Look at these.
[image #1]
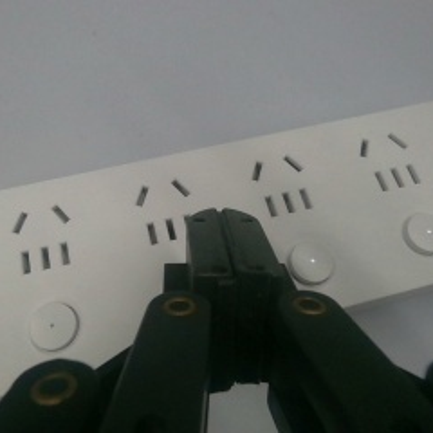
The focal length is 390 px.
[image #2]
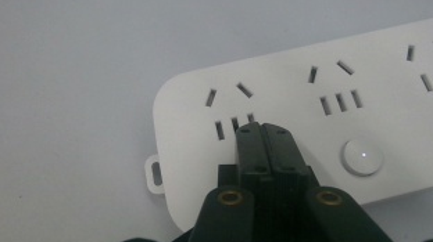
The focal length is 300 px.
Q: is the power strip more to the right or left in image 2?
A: right
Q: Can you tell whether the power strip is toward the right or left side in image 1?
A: right
